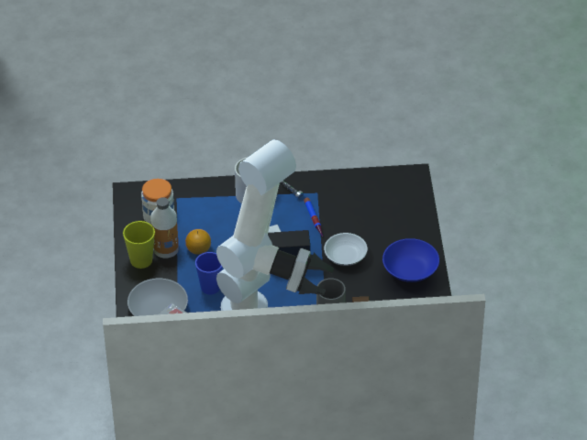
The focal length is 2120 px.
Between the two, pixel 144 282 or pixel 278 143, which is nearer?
pixel 278 143

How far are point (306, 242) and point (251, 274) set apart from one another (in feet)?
0.856

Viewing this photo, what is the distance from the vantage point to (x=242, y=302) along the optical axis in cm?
514.9

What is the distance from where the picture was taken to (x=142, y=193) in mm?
5404

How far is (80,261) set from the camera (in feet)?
20.330

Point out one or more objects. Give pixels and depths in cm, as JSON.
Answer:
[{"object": "marker", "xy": [313, 214], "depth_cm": 544.5}, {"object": "cup", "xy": [208, 271], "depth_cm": 520.6}]

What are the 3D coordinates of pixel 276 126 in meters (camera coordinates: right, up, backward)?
(-0.053, 0.289, -6.585)

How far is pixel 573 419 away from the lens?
18.955 feet

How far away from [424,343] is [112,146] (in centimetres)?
197.2

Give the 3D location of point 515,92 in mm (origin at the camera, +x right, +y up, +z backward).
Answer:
(697, 403, -6686)

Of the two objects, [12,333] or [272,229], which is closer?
[272,229]

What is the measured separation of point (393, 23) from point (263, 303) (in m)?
1.949

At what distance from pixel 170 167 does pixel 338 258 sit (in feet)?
4.070

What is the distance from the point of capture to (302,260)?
15.772 ft

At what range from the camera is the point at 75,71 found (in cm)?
677.1

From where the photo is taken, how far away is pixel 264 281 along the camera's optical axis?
513.4 cm

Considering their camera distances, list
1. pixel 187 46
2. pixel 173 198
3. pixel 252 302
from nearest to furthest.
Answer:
pixel 252 302 → pixel 173 198 → pixel 187 46

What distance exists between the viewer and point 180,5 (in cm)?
698.8
